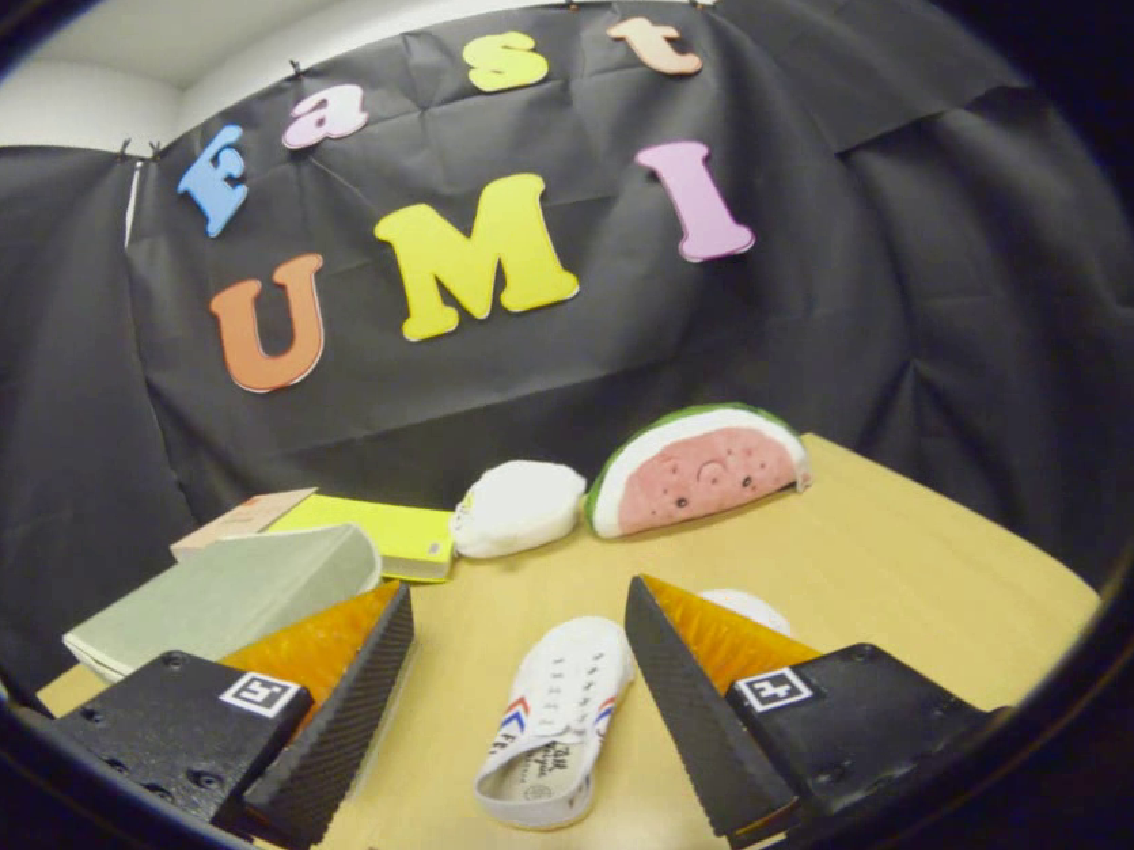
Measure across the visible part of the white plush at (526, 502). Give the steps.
Actual size ≈ 18.7 cm
Edge pixels: (449, 525), (586, 486)
Apparent size = √((586 − 449)² + (525 − 486)²) = 142 px
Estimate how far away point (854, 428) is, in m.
0.738
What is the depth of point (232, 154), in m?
0.746
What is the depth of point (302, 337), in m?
0.812
